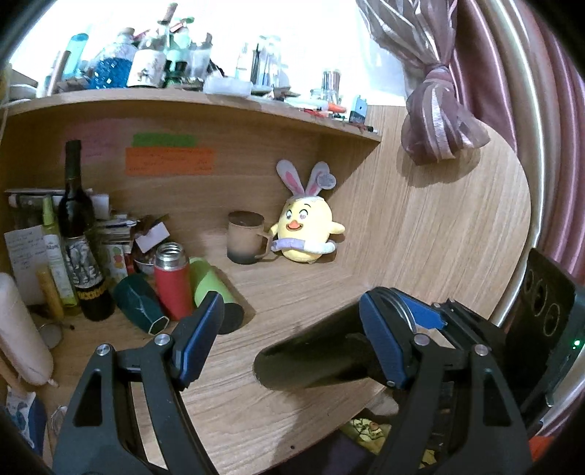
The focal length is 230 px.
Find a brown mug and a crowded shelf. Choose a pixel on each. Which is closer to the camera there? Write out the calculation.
Brown mug: at (246, 238), depth ~ 51.9 cm
Crowded shelf: at (219, 99), depth ~ 24.7 cm
Comparison: 24.7 < 51.9
Closer: crowded shelf
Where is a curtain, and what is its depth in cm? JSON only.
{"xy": [439, 110], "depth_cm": 26.2}
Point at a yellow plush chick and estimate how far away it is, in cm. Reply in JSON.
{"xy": [305, 234], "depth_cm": 55.3}
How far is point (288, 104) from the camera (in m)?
0.319
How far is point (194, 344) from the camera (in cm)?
7.3
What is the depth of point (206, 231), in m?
0.546
